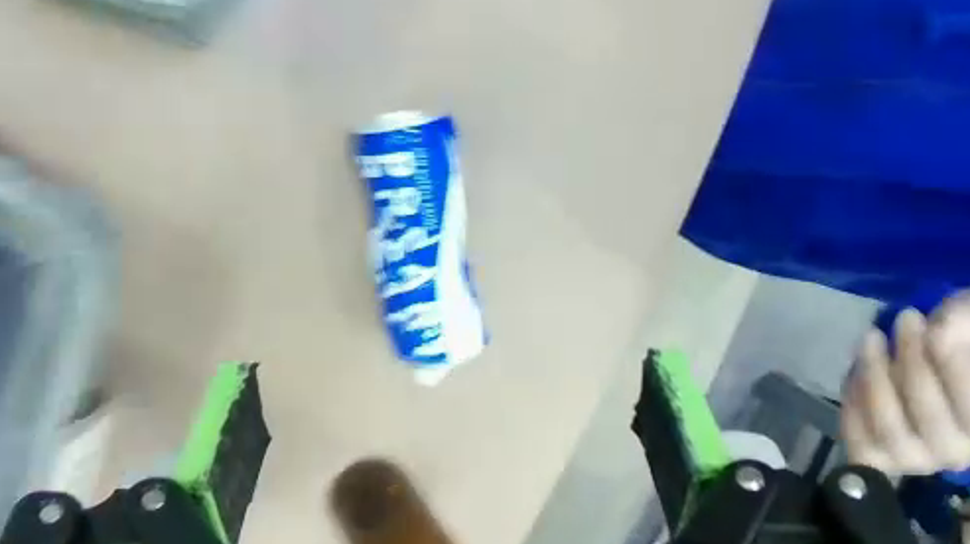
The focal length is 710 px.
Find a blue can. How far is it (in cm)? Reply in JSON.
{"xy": [405, 154], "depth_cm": 32.8}
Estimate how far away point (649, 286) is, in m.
0.450
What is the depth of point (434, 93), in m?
0.381
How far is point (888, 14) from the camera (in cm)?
38.2
